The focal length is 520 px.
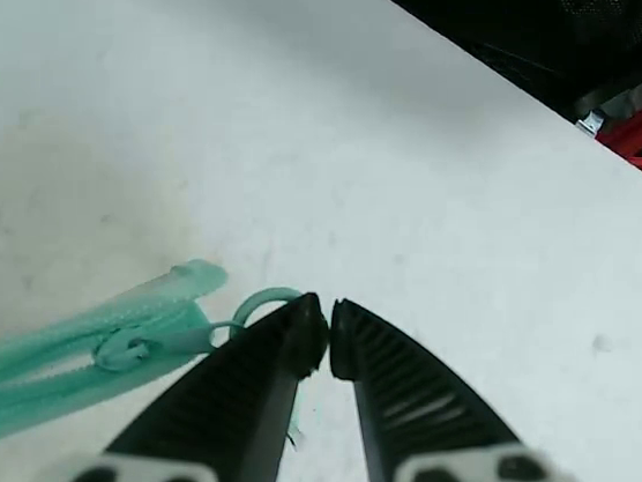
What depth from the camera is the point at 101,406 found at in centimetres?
29.7

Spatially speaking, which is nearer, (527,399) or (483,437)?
(483,437)

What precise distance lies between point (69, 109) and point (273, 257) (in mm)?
155

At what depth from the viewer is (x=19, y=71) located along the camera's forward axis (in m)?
0.331

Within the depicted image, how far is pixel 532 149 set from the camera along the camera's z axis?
1.361ft

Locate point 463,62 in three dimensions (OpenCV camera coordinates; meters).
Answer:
(0.117, -0.146, 0.421)

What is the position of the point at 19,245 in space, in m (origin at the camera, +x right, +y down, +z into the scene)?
(-0.172, 0.003, 0.307)

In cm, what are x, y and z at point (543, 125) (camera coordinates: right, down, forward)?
(18.4, -9.6, 42.4)

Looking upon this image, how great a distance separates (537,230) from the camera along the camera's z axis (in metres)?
0.396

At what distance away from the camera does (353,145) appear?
37.7cm

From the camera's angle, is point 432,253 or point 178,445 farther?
point 432,253

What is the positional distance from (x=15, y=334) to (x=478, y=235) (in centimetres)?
30.2

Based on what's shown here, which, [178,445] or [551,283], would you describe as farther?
[551,283]

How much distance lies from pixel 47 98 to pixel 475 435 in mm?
335

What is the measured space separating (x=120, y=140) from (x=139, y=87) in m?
0.040

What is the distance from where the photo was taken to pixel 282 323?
12.4 cm

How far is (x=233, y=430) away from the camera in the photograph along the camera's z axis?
90 millimetres

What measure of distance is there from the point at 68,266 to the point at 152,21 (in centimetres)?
17.7

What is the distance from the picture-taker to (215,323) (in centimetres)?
32.0

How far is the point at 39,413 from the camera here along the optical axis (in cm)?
28.8

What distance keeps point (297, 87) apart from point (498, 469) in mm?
339
